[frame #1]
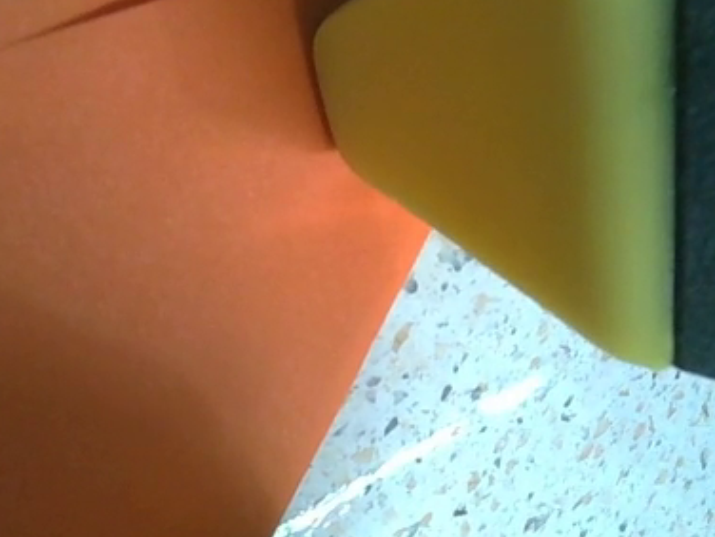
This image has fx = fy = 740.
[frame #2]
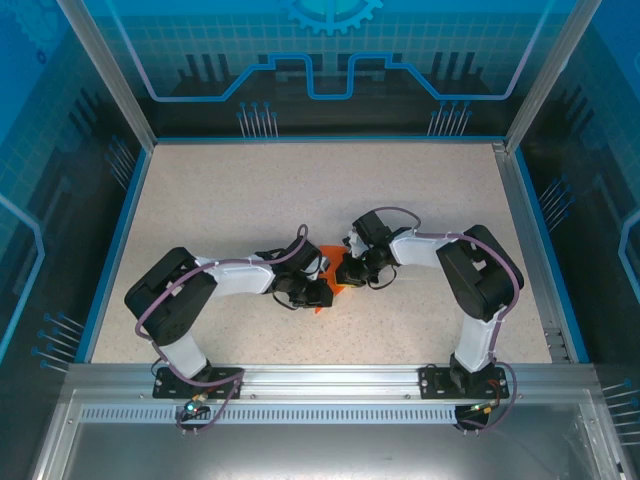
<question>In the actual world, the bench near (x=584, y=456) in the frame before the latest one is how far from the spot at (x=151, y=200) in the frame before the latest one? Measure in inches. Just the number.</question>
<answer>3.7</answer>
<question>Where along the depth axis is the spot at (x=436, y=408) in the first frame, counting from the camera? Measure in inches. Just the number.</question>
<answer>4.1</answer>
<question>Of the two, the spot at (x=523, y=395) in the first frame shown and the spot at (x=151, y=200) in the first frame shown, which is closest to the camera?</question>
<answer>spot at (x=151, y=200) in the first frame shown</answer>
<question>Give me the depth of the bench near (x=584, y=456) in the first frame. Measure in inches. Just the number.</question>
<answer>5.2</answer>
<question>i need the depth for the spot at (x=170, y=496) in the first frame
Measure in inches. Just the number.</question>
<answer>3.1</answer>
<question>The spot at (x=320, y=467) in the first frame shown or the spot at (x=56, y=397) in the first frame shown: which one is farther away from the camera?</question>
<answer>spot at (x=320, y=467) in the first frame shown</answer>
